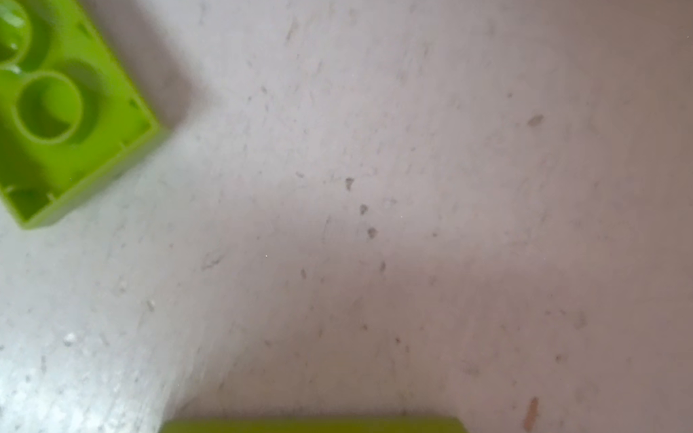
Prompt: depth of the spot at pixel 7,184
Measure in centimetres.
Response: 8.0 cm, roughly.

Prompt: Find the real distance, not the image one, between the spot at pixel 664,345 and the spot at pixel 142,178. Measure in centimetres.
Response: That's roughly 12.2 cm.

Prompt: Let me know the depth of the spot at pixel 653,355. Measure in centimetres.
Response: That's 11.1 cm.

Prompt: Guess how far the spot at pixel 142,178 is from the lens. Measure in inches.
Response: That's 3.7 in.

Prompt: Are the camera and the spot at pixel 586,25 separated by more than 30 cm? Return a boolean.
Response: false

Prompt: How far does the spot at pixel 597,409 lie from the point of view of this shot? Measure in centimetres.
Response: Somewhere near 11.0 cm.

